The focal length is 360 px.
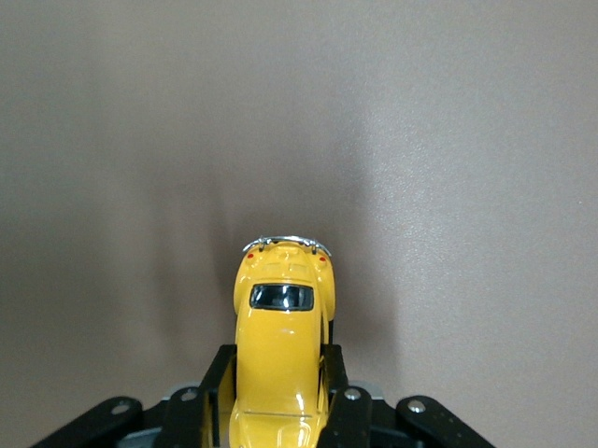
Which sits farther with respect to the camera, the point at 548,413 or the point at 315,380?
the point at 548,413

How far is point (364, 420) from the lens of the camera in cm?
10.1

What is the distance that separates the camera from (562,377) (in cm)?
17.1

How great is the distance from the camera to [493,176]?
0.167 metres

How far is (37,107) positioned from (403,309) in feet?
0.683

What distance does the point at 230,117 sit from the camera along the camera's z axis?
17.4cm

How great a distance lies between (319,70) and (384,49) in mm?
32

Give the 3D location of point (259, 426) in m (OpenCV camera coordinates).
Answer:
(-0.016, 0.076, 0.137)

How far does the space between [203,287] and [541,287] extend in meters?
0.163

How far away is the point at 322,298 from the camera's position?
152 millimetres

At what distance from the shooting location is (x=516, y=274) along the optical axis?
0.169 m

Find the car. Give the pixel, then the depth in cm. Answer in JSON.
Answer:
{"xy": [281, 344], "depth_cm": 14.1}

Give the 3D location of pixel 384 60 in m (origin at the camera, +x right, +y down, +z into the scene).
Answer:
(0.038, -0.078, 0.167)

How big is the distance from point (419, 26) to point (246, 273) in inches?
5.35

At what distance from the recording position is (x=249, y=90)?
17.3 cm

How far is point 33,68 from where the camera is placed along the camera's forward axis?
18.0cm

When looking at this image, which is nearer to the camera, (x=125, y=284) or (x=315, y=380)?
(x=315, y=380)
